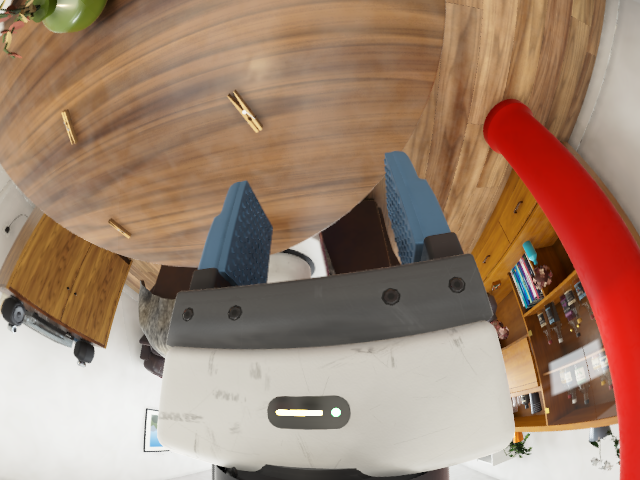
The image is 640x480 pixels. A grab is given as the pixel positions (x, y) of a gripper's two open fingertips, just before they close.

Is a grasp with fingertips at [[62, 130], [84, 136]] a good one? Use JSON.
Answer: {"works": true}

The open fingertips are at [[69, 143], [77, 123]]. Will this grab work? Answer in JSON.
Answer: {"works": false, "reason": "slips"}

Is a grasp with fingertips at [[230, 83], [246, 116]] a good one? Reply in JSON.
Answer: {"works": false, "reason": "finger_hits_object"}

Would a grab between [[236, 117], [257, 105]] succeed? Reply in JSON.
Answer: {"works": true}

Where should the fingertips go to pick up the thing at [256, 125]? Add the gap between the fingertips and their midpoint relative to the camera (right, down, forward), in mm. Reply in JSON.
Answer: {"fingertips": [[235, 116], [256, 104]], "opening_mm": 37, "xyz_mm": [-105, -183, 322]}

